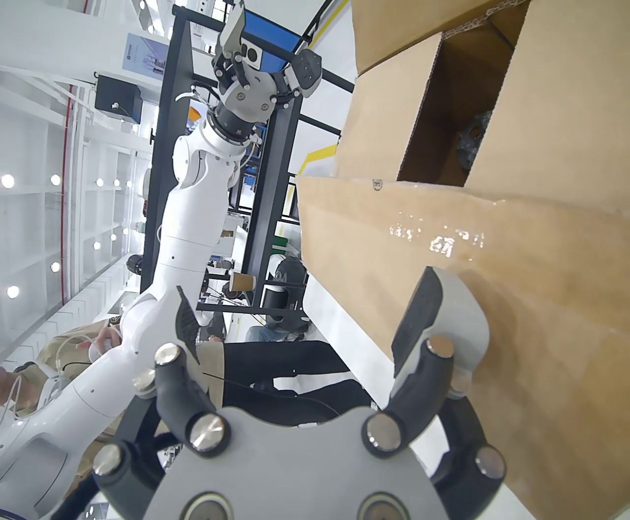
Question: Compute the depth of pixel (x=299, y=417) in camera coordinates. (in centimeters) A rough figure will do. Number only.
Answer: 88

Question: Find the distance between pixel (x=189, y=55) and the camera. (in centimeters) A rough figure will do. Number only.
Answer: 64

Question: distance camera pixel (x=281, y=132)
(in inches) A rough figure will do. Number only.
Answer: 29

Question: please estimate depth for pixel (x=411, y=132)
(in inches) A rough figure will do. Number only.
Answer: 7

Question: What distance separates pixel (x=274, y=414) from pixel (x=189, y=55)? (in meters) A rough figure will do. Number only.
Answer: 1.18

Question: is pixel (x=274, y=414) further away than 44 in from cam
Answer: no

